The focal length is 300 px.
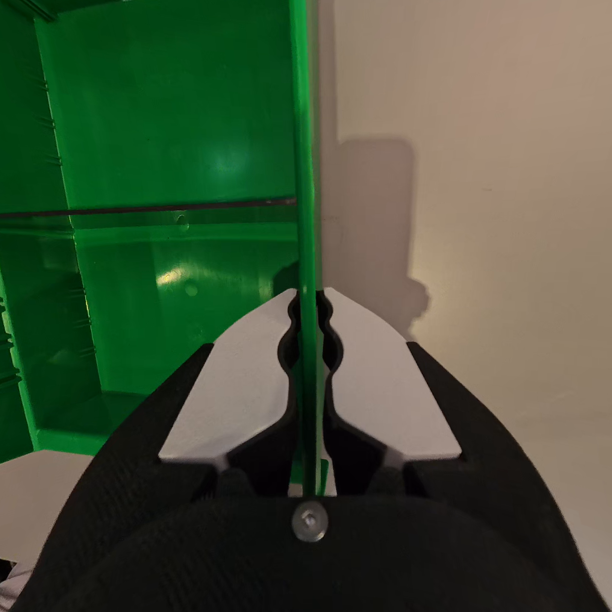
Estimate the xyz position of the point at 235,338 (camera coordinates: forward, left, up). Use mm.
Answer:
(99, 23, -11)

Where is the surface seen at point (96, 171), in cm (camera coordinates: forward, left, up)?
(20.4, 13.7, 8.8)

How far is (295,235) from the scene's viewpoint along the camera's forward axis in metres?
0.184

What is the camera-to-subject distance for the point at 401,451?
6.4cm

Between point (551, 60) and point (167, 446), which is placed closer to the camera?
point (167, 446)

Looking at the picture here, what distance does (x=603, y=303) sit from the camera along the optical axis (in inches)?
6.43

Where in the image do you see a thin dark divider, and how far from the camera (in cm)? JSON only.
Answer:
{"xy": [125, 209], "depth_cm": 15.4}

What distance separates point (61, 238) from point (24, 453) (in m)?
0.139

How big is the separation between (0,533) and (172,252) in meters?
0.381

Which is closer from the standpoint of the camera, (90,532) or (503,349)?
(90,532)

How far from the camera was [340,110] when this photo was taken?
175 millimetres

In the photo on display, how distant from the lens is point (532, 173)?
160 millimetres

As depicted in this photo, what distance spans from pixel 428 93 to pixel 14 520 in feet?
1.698

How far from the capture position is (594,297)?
164mm

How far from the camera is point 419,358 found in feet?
0.291

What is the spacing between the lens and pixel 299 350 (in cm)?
11.6

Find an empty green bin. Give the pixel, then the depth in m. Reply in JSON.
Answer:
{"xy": [172, 113], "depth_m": 0.187}

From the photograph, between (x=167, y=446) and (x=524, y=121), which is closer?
(x=167, y=446)

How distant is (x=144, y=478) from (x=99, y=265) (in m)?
0.202
